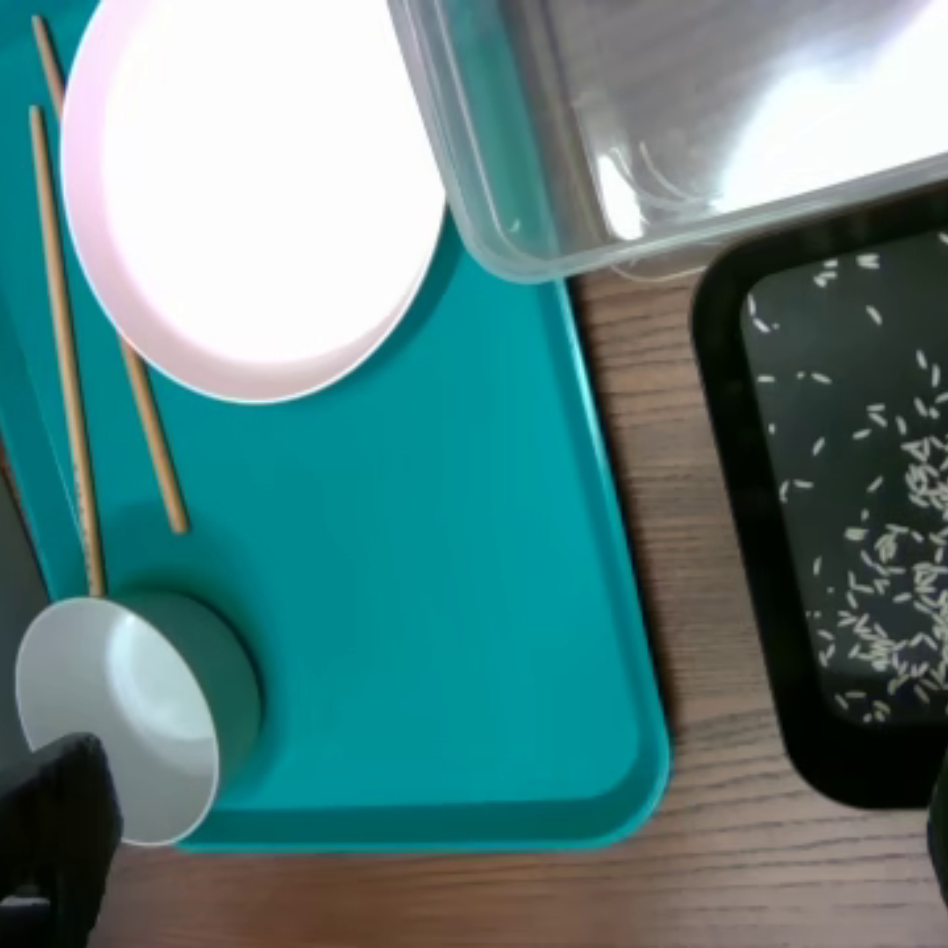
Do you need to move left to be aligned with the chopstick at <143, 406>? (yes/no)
yes
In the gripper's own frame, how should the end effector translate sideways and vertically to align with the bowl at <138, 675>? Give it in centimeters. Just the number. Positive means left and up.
(+19.6, -20.4)
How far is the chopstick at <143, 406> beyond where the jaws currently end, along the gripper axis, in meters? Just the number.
0.302
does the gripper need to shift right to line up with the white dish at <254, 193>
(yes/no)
no
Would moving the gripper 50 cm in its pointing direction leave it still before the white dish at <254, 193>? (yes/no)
no
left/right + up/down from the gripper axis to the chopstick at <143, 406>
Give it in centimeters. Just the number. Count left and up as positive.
(+17.8, -6.7)
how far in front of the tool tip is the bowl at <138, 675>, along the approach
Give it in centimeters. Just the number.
27.8
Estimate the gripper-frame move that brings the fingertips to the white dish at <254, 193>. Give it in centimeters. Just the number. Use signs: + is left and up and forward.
(+11.2, +2.9, +29.8)
